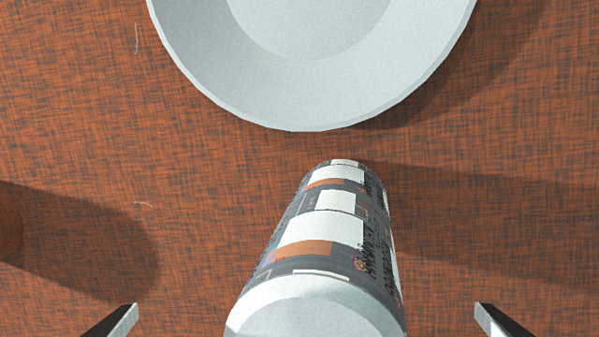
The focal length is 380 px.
How far away does the can sit from the point where this was shot in centimetres? -> 10 centimeters
How much should the hand move up or down, in its own frame, to line up with the can in centimetres? -> up 2 centimeters
I need to point straight at pixel [48, 96]. How much left/right, how much up/down in centimetres? -> left 17 centimeters / up 6 centimeters
In a straight line, how far is pixel [129, 149] from the fingertips in centimetres? -> 18 centimeters
Is pixel [141, 288] rightward of where the gripper currently is? Yes or no? -> no
how far is pixel [48, 96] in front of gripper along the direction its pointing
In centimetres, please. -> 14 centimeters
